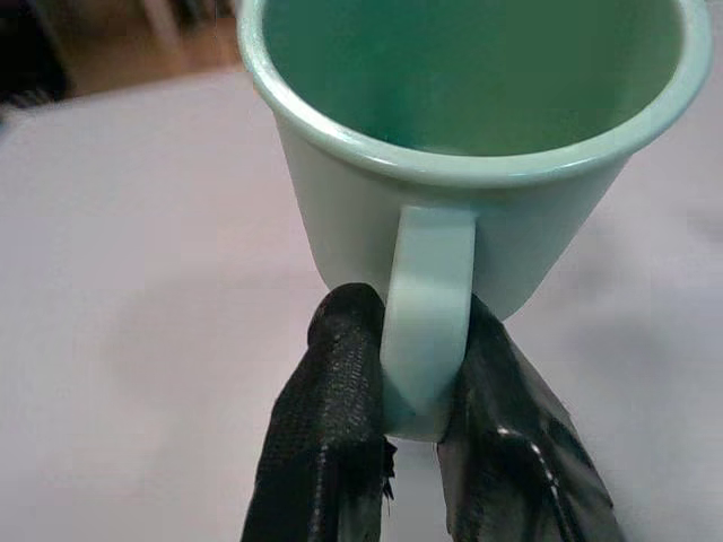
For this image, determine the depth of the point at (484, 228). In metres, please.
0.076 metres
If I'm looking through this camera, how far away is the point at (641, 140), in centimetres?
7.0 centimetres
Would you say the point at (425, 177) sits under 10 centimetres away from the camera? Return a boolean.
true
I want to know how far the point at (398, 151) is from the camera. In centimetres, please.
6.6 centimetres
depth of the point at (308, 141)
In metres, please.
0.074 metres
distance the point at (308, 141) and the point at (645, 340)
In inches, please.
7.8 inches
